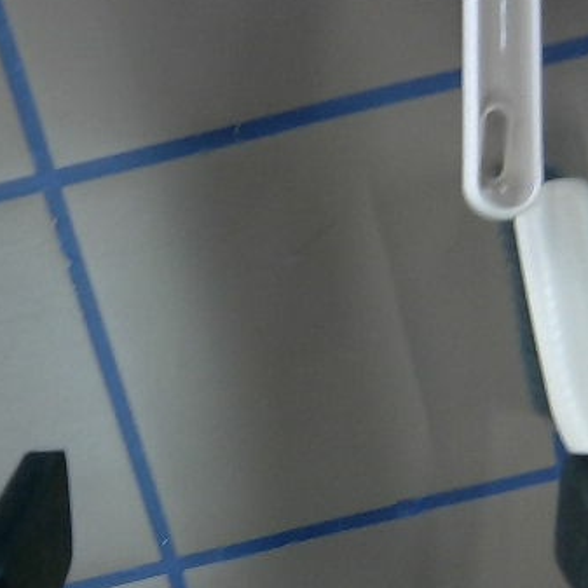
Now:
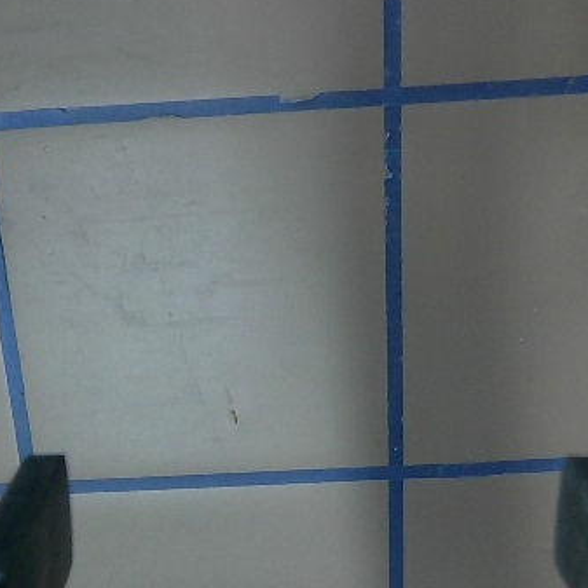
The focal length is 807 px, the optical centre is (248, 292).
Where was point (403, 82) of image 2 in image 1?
[56, 163]
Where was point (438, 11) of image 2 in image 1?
[68, 80]
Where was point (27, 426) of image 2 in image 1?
out of view
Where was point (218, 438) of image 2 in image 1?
out of view
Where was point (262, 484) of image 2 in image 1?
out of view
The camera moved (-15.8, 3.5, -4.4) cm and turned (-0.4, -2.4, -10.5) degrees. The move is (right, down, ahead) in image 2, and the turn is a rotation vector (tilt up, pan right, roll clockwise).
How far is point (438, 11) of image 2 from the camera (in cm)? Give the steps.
In image 1: (68, 80)
Lens distortion: small
With the camera's turn undone = (68, 80) rotated by (0.4, 2.4, 10.5) degrees = (144, 50)
Shift in x = 144 - 438 = -294 px
Pixels from centre = 144 - 248 = -104 px
Depth = (focal length × move right - pixels from centre × move ahead) / shift = (807 × (-15.8) - (-104) × (-4.4)) / (-294) = (-12750.6 - 457.6) / (-294) = -13208.2 / (-294) = 44.9 cm
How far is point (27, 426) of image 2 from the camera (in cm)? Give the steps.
In image 1: out of view, so can't triangulate
Depth by eye ≈ 50.1 cm
